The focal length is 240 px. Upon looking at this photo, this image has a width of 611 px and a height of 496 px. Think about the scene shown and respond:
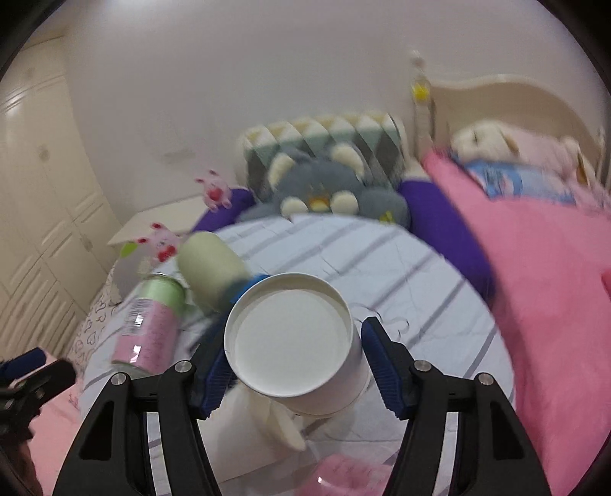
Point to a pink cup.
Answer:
(343,476)

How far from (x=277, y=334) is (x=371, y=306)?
0.173 meters

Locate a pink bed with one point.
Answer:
(535,267)

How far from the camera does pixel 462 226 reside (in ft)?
1.697

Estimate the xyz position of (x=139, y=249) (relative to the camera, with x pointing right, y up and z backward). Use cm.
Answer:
(-80.3, 6.0, -97.3)

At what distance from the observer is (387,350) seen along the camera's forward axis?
0.267 feet

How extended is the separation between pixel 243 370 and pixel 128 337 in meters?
0.186

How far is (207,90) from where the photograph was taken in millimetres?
846

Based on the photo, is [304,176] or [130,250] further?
[130,250]

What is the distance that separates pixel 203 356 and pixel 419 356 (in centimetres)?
18.6

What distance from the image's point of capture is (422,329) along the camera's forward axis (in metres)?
0.204

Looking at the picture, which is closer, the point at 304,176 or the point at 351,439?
the point at 351,439

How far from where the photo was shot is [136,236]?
109.7cm

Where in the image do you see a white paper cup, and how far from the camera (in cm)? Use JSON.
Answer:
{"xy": [294, 343], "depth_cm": 8.6}

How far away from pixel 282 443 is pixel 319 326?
94mm

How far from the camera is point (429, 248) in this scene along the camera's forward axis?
29.1 centimetres

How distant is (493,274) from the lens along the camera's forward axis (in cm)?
41.2

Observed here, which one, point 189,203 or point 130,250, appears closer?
point 130,250

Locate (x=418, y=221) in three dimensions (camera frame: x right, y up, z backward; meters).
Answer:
(0.333, 0.114, -0.609)

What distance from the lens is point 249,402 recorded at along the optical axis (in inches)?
5.05
